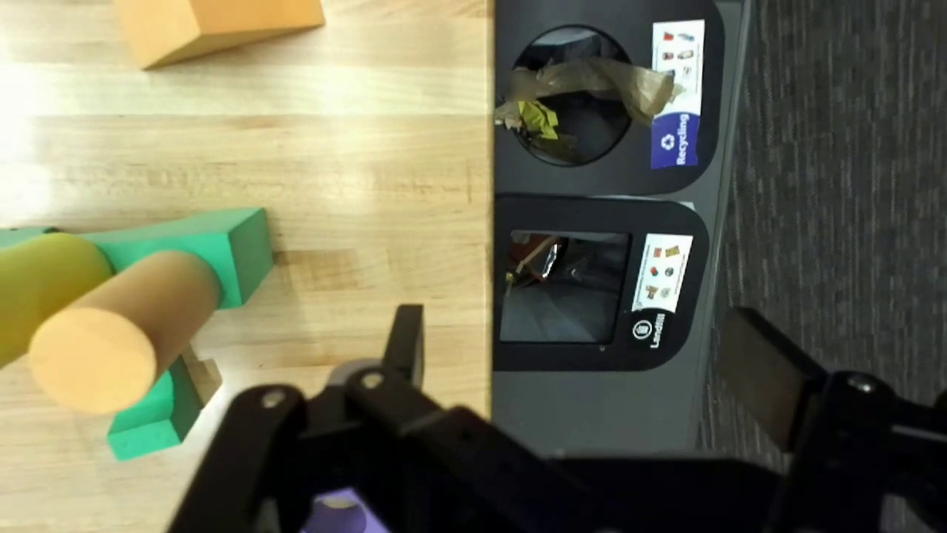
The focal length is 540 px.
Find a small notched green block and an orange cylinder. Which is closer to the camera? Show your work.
Small notched green block: pixel (152, 424), depth: about 30.7 cm
Orange cylinder: pixel (106, 345), depth: about 17.7 cm
Compare the depths: 17.7 < 30.7
Answer: orange cylinder
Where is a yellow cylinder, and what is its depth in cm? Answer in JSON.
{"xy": [54, 267], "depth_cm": 21.1}
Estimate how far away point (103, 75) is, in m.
0.291
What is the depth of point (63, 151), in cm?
29.8
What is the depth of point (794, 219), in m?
1.536
